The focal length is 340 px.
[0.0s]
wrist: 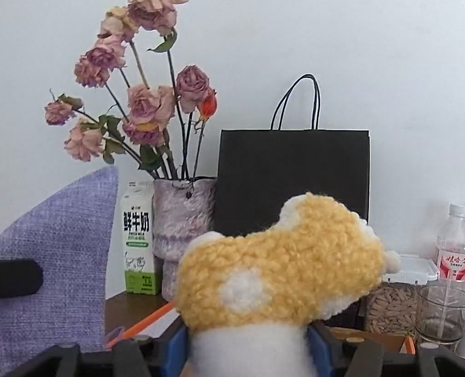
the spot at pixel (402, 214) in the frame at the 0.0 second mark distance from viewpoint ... 55.0 cm
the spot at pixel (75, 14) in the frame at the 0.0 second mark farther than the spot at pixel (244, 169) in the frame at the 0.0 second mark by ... 31.9 cm
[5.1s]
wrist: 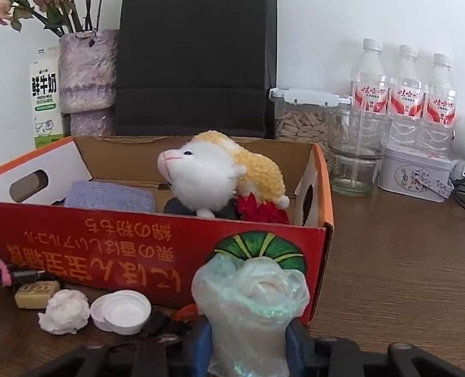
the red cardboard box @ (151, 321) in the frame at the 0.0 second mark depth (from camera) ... 41.0 cm
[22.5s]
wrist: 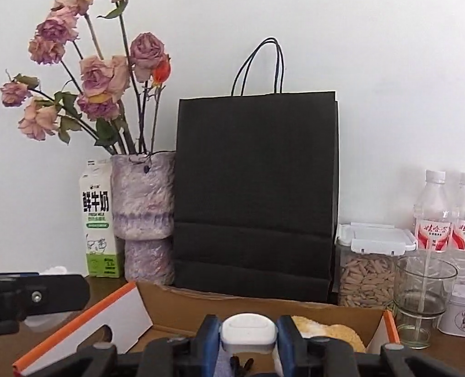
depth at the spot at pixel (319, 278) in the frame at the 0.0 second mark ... 12.5 cm
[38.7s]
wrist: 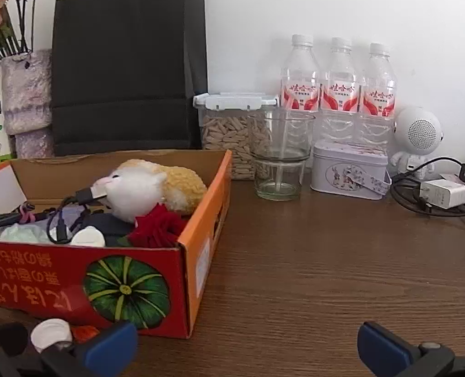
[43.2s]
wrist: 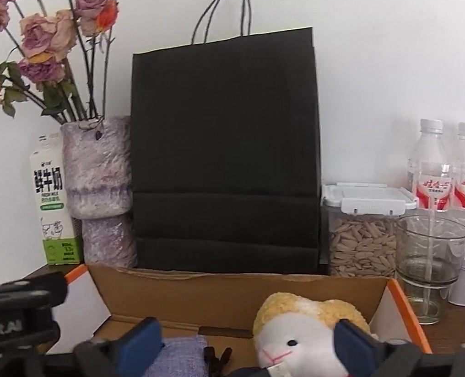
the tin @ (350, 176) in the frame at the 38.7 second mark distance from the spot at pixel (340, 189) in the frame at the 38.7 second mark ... 2.4 cm
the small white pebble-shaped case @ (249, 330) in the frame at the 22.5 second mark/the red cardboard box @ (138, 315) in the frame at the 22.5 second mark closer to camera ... the small white pebble-shaped case
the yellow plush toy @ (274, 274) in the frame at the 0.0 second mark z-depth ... 12.5 cm
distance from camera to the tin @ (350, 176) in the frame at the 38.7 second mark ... 44.7 cm
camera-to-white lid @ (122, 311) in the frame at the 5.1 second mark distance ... 18.6 cm
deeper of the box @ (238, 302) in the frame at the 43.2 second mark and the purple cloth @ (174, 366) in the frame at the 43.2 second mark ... the box
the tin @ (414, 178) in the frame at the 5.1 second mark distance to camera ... 43.8 cm
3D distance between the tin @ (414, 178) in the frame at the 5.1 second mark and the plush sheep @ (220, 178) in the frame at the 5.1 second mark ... 32.5 cm
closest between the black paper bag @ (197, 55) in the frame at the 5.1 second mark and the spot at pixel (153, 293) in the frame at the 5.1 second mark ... the spot at pixel (153, 293) in the frame at the 5.1 second mark
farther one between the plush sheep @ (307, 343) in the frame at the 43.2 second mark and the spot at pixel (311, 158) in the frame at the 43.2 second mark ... the spot at pixel (311, 158) in the frame at the 43.2 second mark
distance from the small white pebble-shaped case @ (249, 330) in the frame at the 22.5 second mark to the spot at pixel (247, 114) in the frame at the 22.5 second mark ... 40.2 cm
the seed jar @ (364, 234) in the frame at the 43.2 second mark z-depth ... 38.4 cm
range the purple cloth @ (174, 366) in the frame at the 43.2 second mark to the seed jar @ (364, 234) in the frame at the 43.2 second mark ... 26.3 cm
